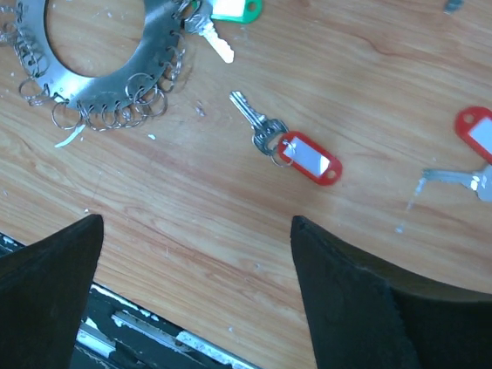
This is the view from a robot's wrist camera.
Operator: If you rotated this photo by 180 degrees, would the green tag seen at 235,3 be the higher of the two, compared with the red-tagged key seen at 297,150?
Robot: No
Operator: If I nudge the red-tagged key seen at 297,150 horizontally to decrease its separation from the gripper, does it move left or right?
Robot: Left
